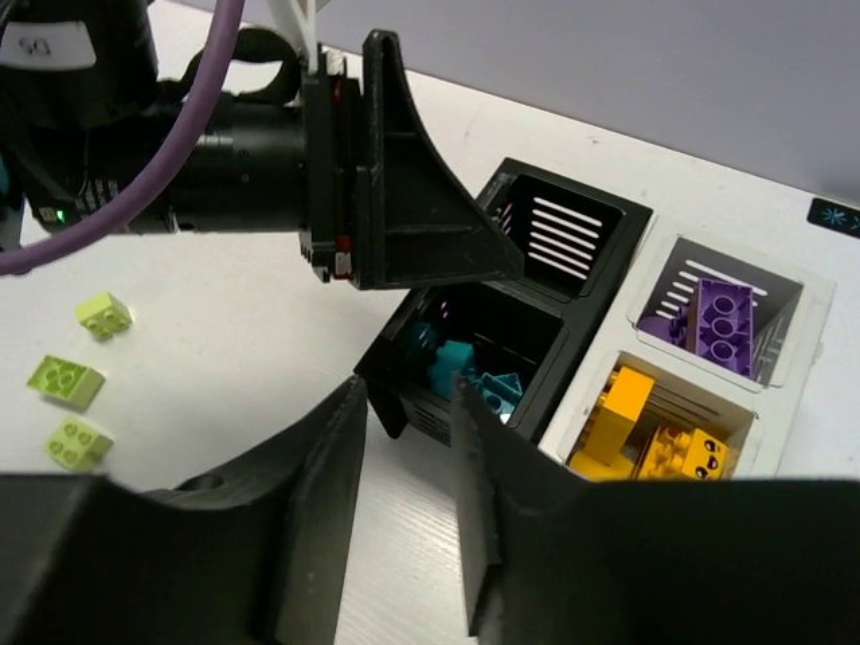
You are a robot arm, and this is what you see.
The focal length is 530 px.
- Relative to the gripper, is the purple brick at (720, 308) on the left? Return JSON.
- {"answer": false}
- Going 9 cm along the direction the fingers point: short of the purple brick at (720, 308) still? Return JSON.
- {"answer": true}
- whats the distance to the black container at (532, 325) from the gripper fingers
Give it in centimetres. Roughly is fine. Return JSON.
- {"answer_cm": 19}
